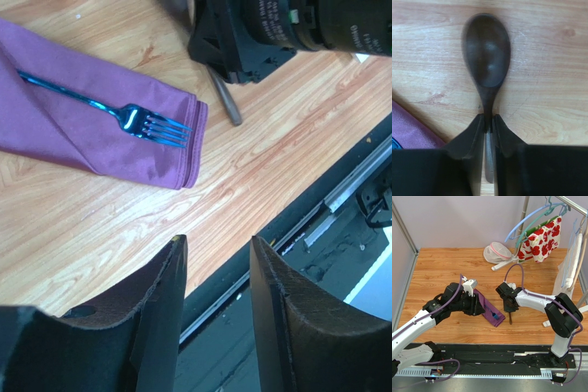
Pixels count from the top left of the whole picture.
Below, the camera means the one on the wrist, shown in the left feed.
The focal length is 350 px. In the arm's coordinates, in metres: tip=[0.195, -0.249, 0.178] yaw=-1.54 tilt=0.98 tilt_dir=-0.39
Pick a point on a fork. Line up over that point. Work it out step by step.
Fork: at (112, 111)
Going straight down, the gripper lands at: (112, 217)
Offset right in the image ≈ -0.006 m
Offset up in the image ≈ 0.084 m
Image right, in the arm's axes = (cos(yaw), sin(yaw)) = (cos(-1.54), sin(-1.54)) = (0.031, -1.000)
Image up, in the arm's axes = (-sin(yaw), cos(yaw)) = (1.000, 0.031)
Move = offset right × image right + offset up × image up = -0.006 × (0.031, -1.000) + 0.084 × (1.000, 0.031) = (0.084, 0.009) m
New position = tip + move = (0.195, -0.249) + (0.084, 0.009) = (0.279, -0.240) m
Distance to move = √(0.084² + 0.009²) = 0.084 m
Lined up before the move (within 0.02 m)? 0.084 ≥ 0.02, so no
